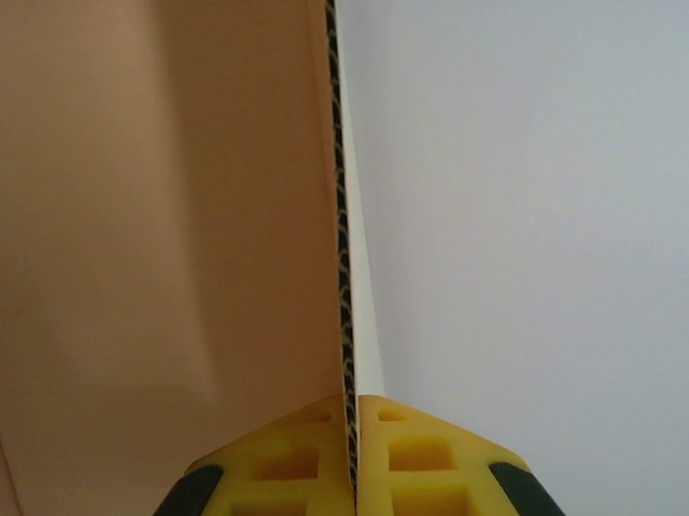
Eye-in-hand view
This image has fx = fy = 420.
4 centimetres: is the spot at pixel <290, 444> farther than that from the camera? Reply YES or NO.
YES
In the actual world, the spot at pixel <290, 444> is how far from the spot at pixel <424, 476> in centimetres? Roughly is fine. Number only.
2
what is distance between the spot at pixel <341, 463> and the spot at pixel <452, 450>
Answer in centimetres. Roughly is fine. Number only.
2
